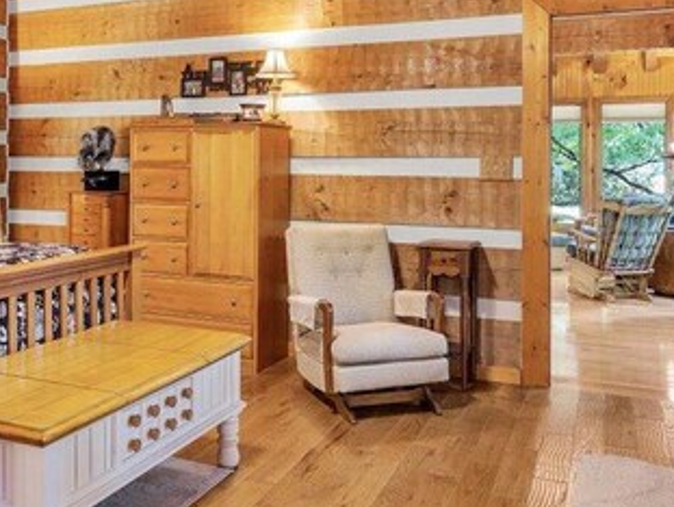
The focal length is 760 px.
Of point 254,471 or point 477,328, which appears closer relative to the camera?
point 254,471

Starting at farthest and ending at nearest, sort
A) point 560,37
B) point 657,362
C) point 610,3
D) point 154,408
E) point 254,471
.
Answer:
point 560,37 > point 657,362 > point 610,3 > point 254,471 > point 154,408

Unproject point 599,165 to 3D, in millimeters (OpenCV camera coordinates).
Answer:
(3379, -1170, 10085)

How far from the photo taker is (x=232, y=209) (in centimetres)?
450

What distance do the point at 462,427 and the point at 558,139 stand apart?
26.2 ft

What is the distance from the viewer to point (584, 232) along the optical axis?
7.88 meters

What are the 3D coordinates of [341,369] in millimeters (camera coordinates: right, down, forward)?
(11, 552, 3761)

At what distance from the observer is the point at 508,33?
4309 millimetres

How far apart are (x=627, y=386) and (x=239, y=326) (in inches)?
87.1

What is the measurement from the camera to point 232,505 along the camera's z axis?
2.83m

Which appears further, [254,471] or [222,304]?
[222,304]

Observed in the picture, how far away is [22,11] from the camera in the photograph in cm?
555

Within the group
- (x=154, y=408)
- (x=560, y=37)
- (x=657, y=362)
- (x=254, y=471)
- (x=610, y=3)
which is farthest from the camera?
(x=560, y=37)

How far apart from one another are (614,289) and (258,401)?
445 centimetres

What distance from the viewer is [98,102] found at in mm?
5378

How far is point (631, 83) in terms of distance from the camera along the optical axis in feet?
31.9

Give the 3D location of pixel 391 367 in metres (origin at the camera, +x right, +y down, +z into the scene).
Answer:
(0.25, 0.55, 3.82)

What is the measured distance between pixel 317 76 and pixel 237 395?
2.33m

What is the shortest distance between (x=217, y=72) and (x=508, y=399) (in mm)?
2706

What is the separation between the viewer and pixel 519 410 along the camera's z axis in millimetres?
4033

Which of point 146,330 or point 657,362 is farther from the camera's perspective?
point 657,362

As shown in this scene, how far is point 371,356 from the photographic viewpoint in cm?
377

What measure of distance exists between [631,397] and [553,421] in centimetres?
66
